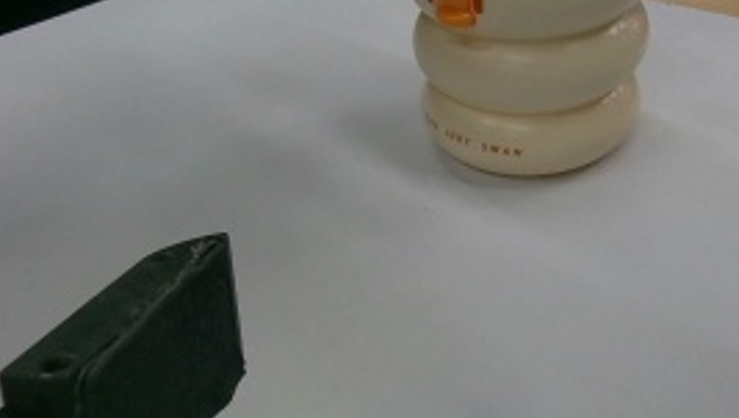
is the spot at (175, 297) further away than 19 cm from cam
No

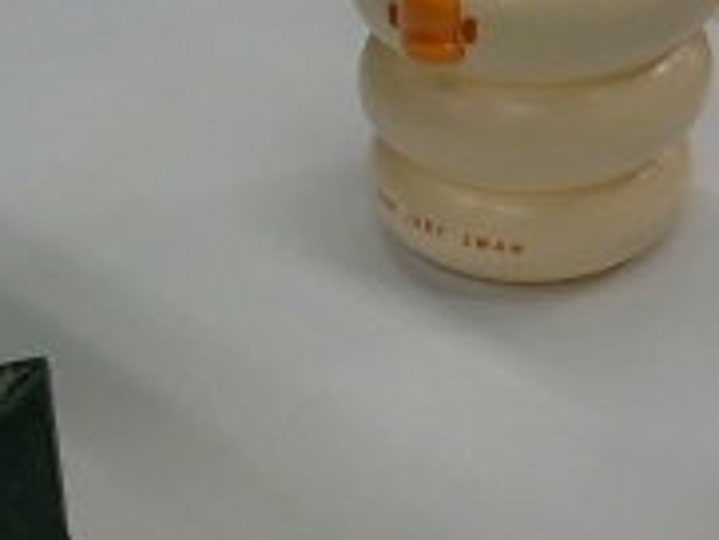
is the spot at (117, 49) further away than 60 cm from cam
No

